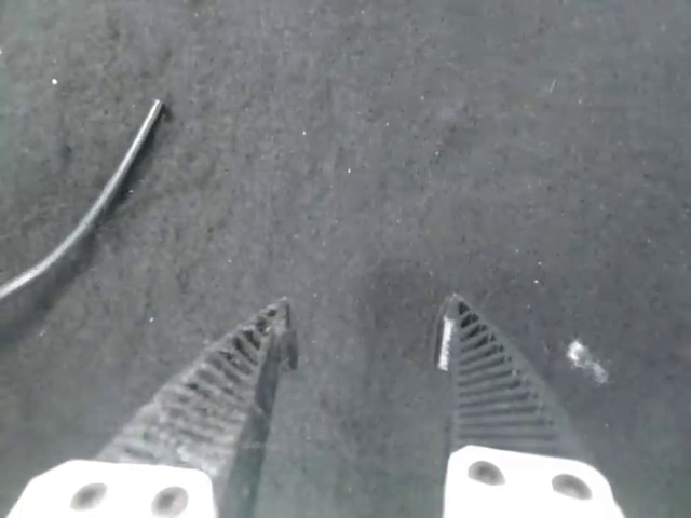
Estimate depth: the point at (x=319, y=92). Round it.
6 inches or so.
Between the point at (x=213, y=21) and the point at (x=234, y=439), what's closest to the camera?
The point at (x=234, y=439) is closer to the camera.
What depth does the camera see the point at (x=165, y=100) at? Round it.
About 6 inches from the camera.
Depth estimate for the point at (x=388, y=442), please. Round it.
Approximately 6 inches.
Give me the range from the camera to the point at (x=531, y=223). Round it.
It's roughly 6 inches from the lens.
